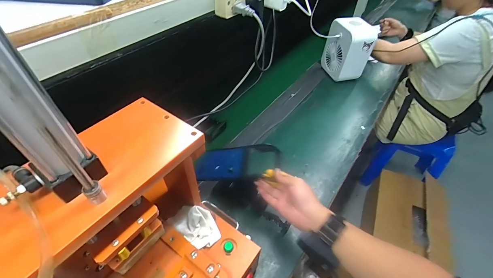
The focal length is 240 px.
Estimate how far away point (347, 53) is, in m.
0.97
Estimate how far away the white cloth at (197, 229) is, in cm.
43.5
